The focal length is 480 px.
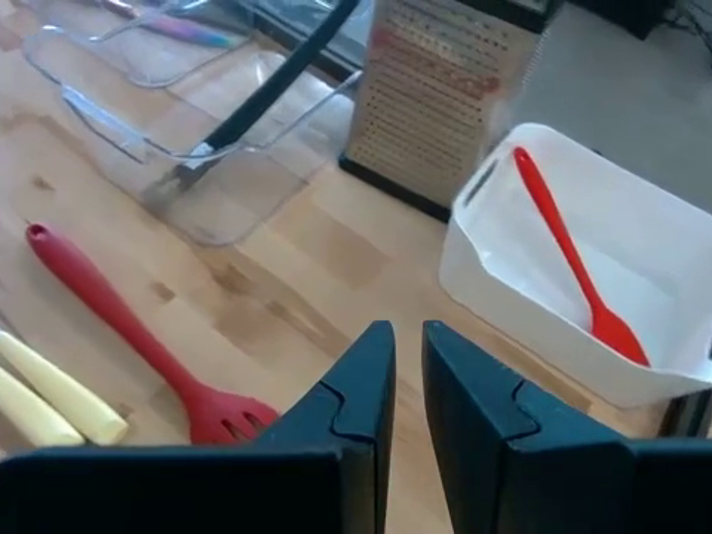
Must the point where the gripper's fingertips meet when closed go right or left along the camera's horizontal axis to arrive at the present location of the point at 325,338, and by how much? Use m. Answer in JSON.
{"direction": "left", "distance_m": 0.035}

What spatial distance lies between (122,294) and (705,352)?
1.305 ft

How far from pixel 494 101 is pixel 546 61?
2.060 meters

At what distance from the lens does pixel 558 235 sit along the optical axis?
1.206 ft

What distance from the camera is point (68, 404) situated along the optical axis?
0.956 feet

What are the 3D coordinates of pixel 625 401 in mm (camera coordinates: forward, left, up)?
(323, -184, -92)

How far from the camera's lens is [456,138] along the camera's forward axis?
35.3cm

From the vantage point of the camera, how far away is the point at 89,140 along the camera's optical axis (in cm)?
41.8

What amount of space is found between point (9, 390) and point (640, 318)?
0.437 m

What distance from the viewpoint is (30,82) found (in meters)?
0.447

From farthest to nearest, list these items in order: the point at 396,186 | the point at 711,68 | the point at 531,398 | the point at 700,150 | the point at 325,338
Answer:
the point at 711,68 → the point at 700,150 → the point at 396,186 → the point at 325,338 → the point at 531,398

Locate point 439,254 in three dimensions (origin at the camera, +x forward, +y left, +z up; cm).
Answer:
(39.3, -6.9, 1.0)

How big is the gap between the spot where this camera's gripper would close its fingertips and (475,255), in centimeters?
21.7

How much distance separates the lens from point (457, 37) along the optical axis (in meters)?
0.297

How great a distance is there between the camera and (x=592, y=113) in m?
1.901

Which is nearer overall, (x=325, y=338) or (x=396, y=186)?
(x=325, y=338)

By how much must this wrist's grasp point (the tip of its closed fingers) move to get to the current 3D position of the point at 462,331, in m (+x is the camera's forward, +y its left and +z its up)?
(0.247, -0.064, -0.030)

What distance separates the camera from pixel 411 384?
0.329 meters

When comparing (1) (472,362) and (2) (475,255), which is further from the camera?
(2) (475,255)

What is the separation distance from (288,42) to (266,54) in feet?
0.089

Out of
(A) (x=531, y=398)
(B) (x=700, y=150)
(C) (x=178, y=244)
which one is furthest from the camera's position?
(B) (x=700, y=150)

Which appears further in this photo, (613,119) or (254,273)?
(613,119)

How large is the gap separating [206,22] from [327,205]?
279 mm

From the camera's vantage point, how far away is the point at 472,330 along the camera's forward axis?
14.06 inches

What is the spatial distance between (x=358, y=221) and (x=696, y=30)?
2.851 m

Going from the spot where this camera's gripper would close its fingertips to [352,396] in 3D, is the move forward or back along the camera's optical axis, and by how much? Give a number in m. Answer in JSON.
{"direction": "back", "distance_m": 0.039}

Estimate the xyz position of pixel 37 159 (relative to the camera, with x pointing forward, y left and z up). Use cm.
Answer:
(40.0, 26.0, 8.8)
